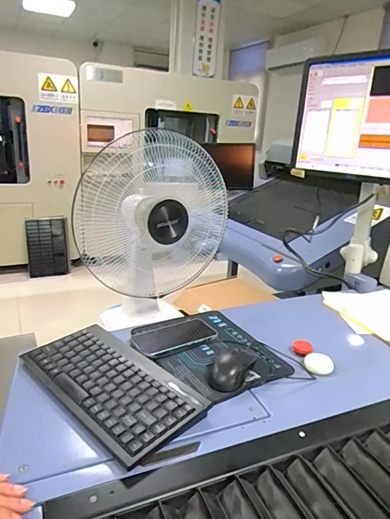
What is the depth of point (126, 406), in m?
0.561
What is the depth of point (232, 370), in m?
0.611
